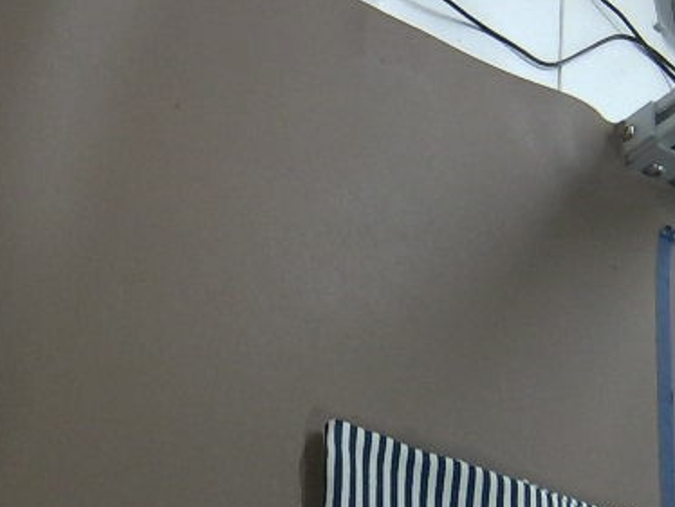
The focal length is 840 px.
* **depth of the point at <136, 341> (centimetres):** 31.6
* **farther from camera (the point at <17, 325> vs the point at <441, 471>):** point at <441, 471>
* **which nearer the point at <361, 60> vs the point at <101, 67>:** point at <101, 67>
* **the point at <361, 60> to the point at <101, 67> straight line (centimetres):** 13.9
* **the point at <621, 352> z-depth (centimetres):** 43.8
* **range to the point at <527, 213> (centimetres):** 45.0
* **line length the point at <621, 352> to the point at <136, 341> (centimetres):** 25.2
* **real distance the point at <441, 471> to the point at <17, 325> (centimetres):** 18.3
